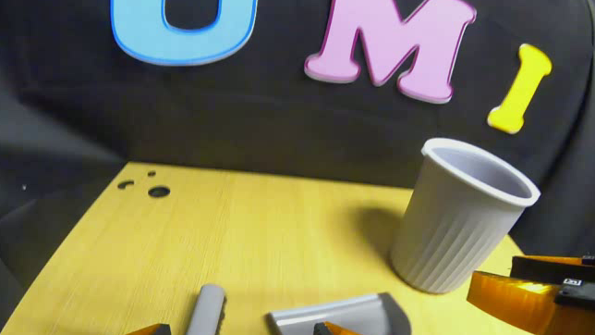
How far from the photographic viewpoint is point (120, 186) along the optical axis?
2.193 feet

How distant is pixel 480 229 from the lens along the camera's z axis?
39.3cm

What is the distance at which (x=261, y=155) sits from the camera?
70.0 centimetres

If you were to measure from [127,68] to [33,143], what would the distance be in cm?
32.4

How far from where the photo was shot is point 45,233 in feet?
1.644

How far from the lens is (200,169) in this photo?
2.672 ft

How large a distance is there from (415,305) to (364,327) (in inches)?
4.91

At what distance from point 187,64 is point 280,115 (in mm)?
230

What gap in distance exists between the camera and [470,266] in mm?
435

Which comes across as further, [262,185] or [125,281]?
[262,185]

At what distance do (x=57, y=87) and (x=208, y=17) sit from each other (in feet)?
1.268

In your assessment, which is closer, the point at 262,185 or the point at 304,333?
the point at 304,333

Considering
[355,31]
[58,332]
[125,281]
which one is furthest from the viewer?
[355,31]

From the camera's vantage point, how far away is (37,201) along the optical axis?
0.548m

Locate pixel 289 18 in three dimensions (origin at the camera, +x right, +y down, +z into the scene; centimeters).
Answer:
(-0.2, -31.6, 49.2)

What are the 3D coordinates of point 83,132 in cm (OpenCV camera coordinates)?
(-50.2, -11.0, 56.9)

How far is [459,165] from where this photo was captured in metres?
0.581

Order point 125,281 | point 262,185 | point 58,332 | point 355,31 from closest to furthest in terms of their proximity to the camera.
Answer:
point 58,332
point 125,281
point 355,31
point 262,185

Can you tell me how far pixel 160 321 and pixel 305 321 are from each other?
0.223 metres

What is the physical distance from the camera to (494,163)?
0.545 metres

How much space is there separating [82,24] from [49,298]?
0.598m

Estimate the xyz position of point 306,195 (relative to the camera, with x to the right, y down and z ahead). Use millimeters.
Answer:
(24, 83, 771)

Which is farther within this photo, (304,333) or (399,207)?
(399,207)
